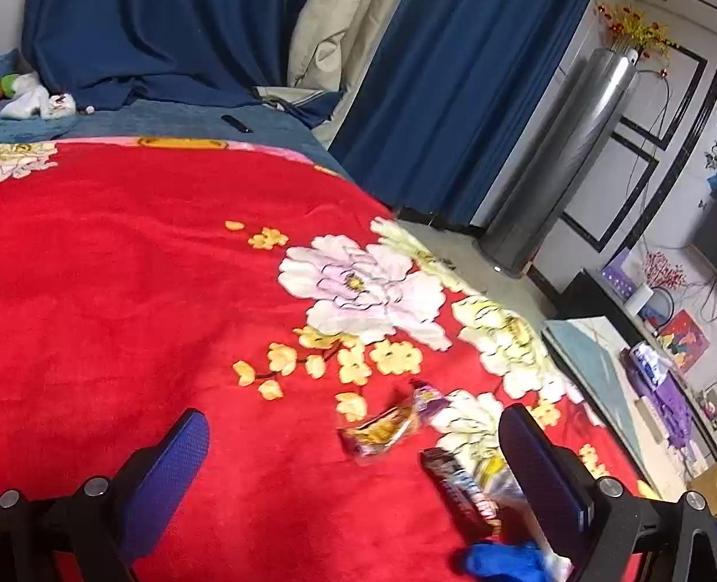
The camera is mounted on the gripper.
Figure out whether the blanket at (119,295) or the spot at pixel (540,59) is nearer the camera.
Answer: Going with the blanket at (119,295).
The spot at pixel (372,169) is how far from the camera (cm)?
Answer: Maybe 183.4 cm.
What's the distance from my viewpoint to the spot at pixel (567,192) (cm)?
Answer: Its depth is about 201.1 cm.
In terms of distance from the camera, does the spot at pixel (404,165) exceed the spot at pixel (193,350)? Yes or no?
Answer: yes
How far apart are the blanket at (119,295) and the spot at pixel (404,165) in real space, point to point (cm)?
Answer: It's about 186.8 cm.
At what distance from the camera does the spot at pixel (307,353) appear (cm)?
Answer: Maybe 23.5 cm.
